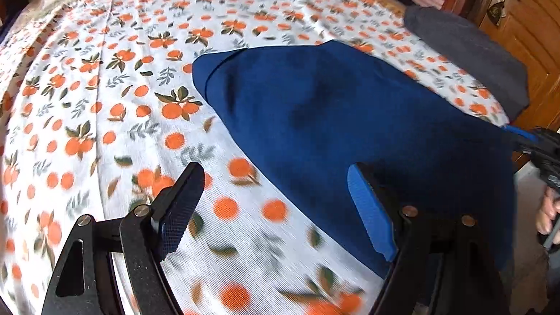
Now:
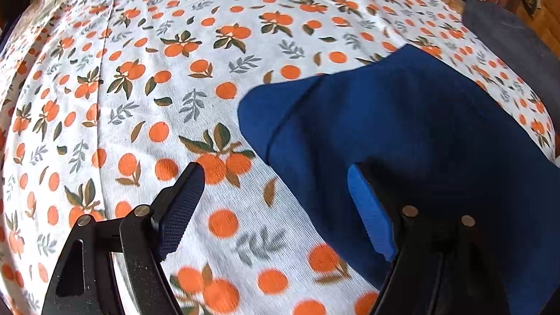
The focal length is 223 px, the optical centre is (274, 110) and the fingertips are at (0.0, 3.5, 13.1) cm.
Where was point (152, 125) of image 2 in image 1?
[137, 87]
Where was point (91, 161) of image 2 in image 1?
[89, 110]
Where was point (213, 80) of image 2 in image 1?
[182, 62]
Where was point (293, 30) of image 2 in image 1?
[244, 32]
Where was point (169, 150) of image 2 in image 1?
[148, 101]
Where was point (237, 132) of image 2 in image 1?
[193, 91]
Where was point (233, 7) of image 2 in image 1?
[203, 16]
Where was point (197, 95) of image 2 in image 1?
[170, 70]
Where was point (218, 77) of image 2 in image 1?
[185, 60]
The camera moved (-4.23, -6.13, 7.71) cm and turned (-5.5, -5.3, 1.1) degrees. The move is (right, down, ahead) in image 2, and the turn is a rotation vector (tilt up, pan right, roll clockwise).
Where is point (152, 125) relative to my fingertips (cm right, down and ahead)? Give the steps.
In image 1: (137, 87)
Lens distortion: too large to triangulate
Depth by eye ≈ 17.1 cm
Right of the camera ≈ -10.5 cm
Down from the camera ≈ 1.3 cm
From the fingertips = (right, down, depth) - fingertips = (-10.5, 1.3, 17.1) - (0.0, 3.5, 13.1) = (-10.5, -2.2, 4.0) cm
Between the fingers? no
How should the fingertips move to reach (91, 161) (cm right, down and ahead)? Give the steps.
In image 1: (89, 110)
Lens distortion: too large to triangulate
Depth by eye ≈ 14.1 cm
Right of the camera ≈ -16.0 cm
Down from the camera ≈ 4.5 cm
From the fingertips = (right, down, depth) - fingertips = (-16.0, 4.5, 14.1) - (0.0, 3.5, 13.1) = (-16.0, 1.0, 1.0) cm
Between the fingers? no
